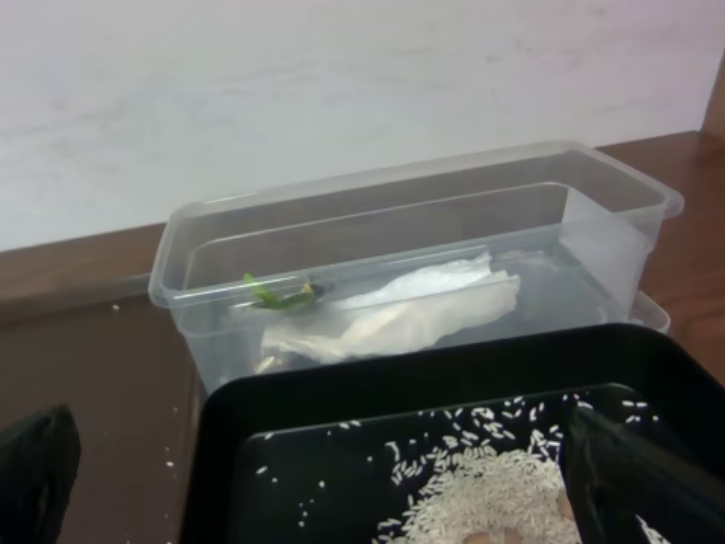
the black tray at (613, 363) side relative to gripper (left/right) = right
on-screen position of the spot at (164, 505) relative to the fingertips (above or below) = below
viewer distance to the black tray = 29.7 centimetres
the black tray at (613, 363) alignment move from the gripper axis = 18.3 centimetres to the right, 10.4 centimetres down
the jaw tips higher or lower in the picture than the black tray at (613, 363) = lower
